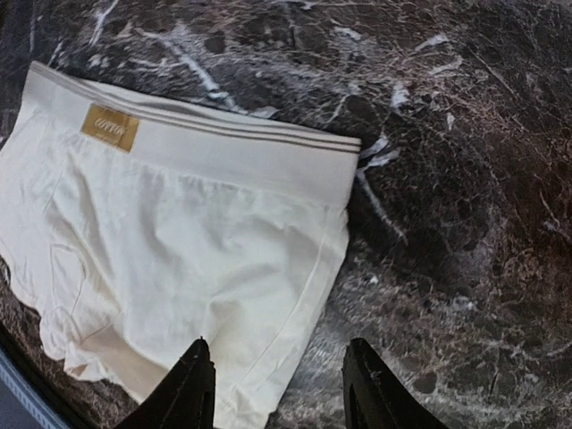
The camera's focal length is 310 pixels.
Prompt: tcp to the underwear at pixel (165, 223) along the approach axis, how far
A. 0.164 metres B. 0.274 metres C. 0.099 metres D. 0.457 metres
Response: C.

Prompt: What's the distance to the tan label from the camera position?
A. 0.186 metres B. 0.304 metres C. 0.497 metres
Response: A.

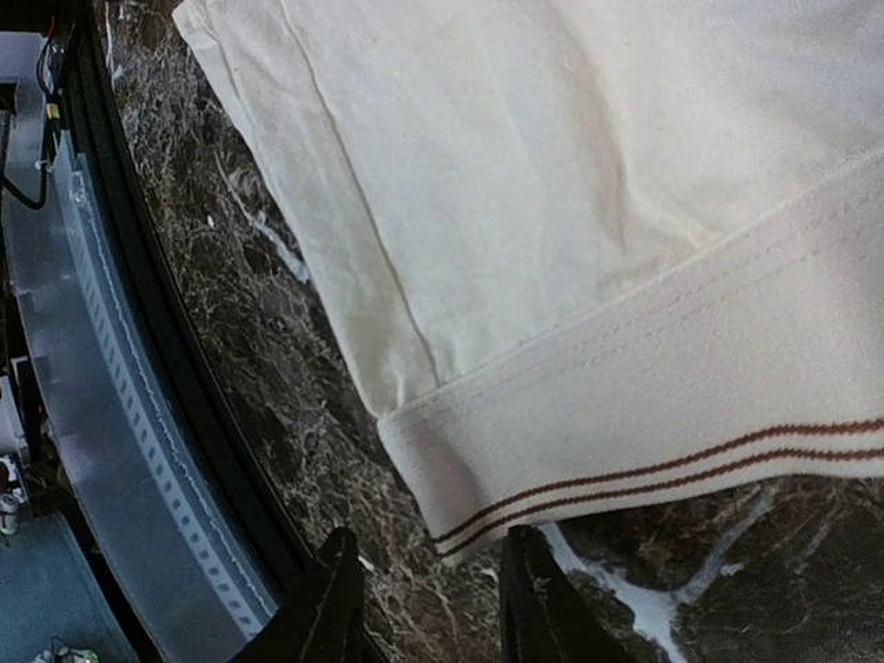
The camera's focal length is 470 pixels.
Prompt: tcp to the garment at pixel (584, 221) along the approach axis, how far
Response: 0.016 metres.

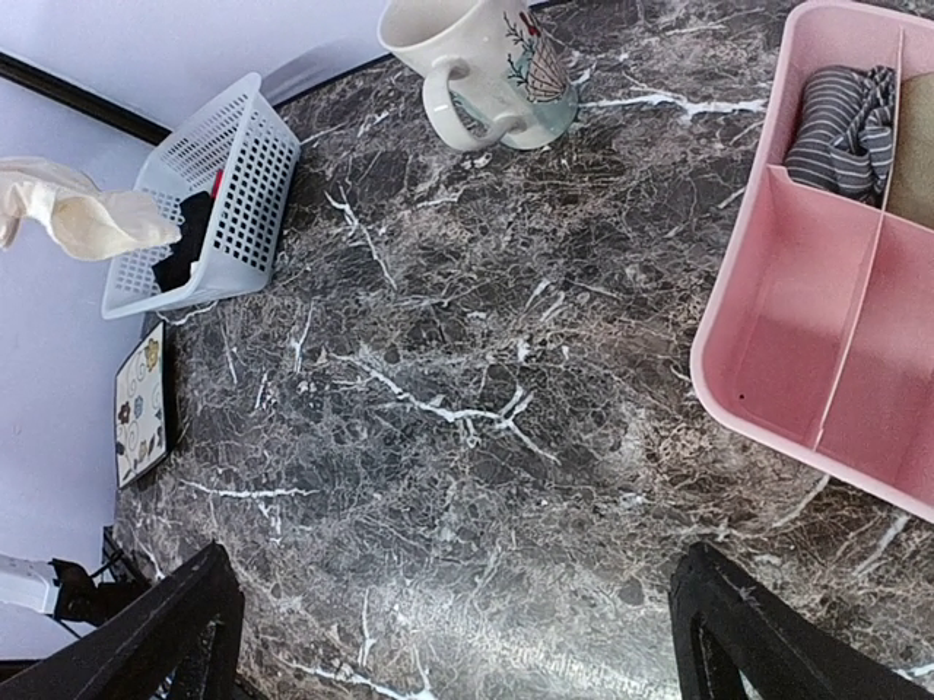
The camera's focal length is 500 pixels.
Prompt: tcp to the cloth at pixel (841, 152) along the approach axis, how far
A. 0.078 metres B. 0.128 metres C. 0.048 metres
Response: B.

